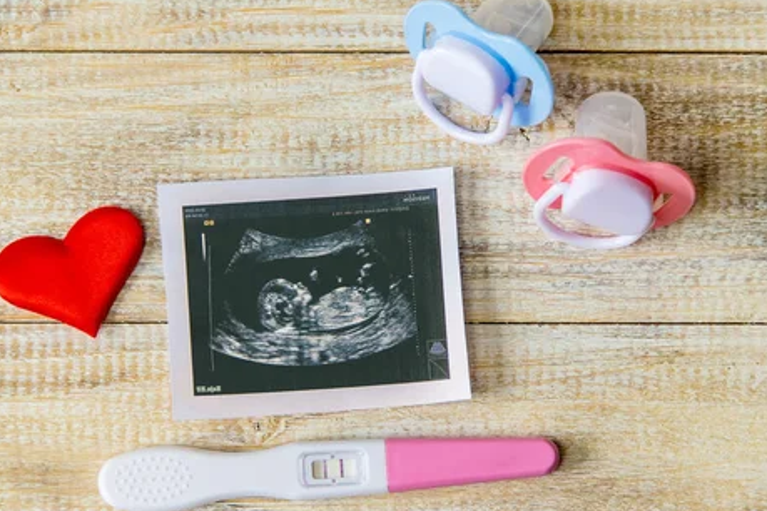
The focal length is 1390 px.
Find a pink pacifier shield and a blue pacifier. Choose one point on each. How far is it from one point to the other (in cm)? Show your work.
Pink pacifier shield: pixel (612, 164), depth ≈ 35.4 cm
Blue pacifier: pixel (483, 60), depth ≈ 35.6 cm
Difference across the image ≈ 4.2 cm
Depth difference = 35.6 - 35.4 = 0.2 cm
Straight-line distance = √(difference across the image² + depth difference²) = √(4.2² + 0.2²) = 4.2 cm
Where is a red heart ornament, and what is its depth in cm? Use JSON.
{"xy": [72, 269], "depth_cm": 38.1}
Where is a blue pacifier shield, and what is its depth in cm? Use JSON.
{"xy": [493, 47], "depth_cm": 35.8}
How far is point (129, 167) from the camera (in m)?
0.388
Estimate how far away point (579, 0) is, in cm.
38.7
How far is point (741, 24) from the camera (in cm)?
38.7
